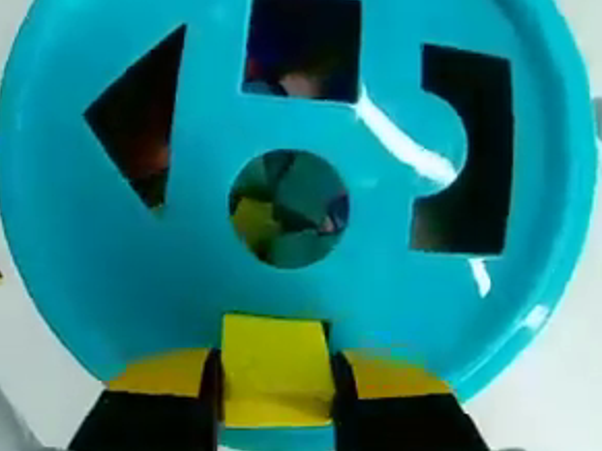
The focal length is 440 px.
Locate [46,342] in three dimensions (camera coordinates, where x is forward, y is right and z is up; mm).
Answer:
(323, -216, -110)

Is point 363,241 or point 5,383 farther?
point 5,383

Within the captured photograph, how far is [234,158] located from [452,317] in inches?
3.24

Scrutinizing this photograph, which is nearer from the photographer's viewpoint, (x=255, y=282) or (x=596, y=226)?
(x=255, y=282)

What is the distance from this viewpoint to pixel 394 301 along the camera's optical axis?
128 mm

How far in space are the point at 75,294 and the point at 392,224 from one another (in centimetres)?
10.0

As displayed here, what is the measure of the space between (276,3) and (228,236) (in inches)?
2.89

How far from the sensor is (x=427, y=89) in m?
0.125

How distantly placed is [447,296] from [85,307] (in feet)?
0.366

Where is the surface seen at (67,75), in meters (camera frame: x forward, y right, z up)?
(0.118, -0.074, 0.046)

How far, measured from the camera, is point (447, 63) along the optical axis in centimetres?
12.4

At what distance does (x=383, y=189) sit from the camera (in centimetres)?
12.6

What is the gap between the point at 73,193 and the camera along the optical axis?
0.402ft

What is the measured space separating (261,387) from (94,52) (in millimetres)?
111

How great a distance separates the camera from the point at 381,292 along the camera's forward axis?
12.8 centimetres

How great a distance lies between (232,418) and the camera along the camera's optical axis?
0.344 feet

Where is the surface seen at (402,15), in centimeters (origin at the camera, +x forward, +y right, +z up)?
(12.3, 3.3, 6.5)

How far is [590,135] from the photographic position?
0.119m

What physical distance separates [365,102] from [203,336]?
0.085m

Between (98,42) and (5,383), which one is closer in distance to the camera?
(98,42)

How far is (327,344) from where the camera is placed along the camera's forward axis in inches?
5.07
